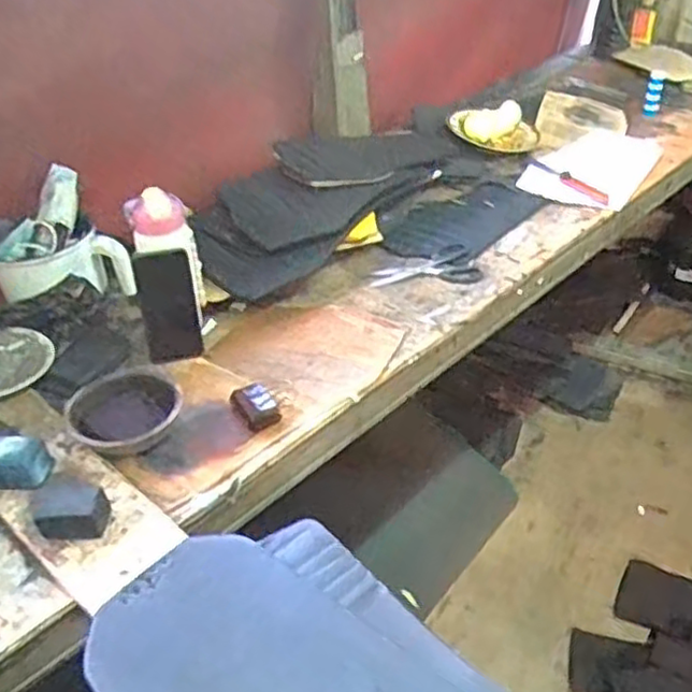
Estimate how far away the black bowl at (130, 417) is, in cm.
96.1
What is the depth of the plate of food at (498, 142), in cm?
172.1
